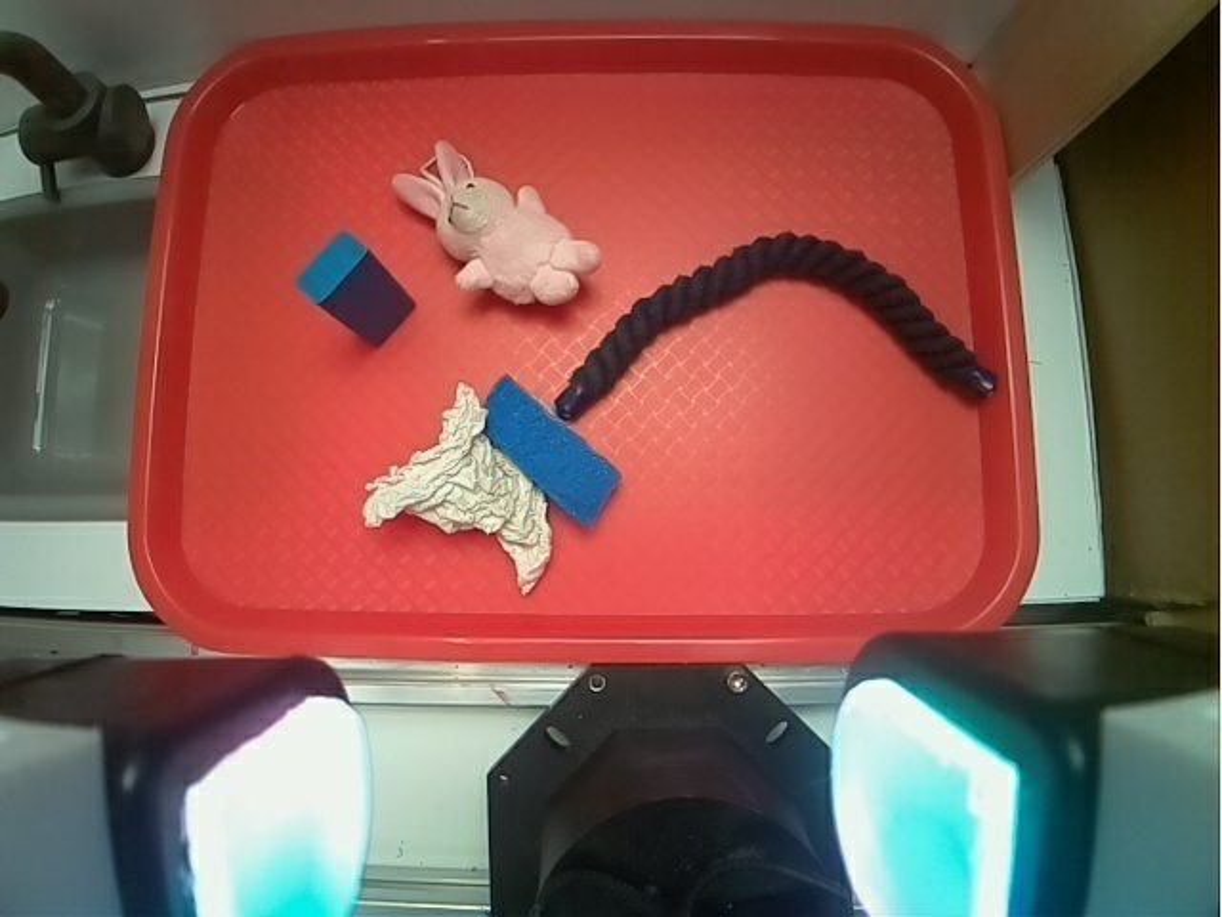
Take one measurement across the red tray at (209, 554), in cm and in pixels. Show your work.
Physical span ≈ 41.1 cm
Edges: (144, 343), (1022, 343)
Apparent span = 1022 - 144 = 878 px
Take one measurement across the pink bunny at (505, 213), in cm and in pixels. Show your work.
Physical span ≈ 4.7 cm
Edges: (460, 263), (531, 185)
Apparent span = √((531 - 460)² + (263 - 185)²) = 105 px
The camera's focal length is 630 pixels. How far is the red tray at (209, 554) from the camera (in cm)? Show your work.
Depth = focal length · physical span / apparent span = 630 · 41.1 / 878 = 29.5 cm
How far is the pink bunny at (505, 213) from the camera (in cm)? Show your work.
Depth = focal length · physical span / apparent span = 630 · 4.7 / 105 = 28.2 cm
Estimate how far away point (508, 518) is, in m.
0.268
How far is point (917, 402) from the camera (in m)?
0.286
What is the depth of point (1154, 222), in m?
0.251
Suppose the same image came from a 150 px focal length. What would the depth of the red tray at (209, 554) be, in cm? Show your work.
Depth = focal length · physical span / apparent span = 150 · 41.1 / 878 = 7.0 cm
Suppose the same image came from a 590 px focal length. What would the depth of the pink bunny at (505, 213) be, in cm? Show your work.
Depth = focal length · physical span / apparent span = 590 · 4.7 / 105 = 26.4 cm
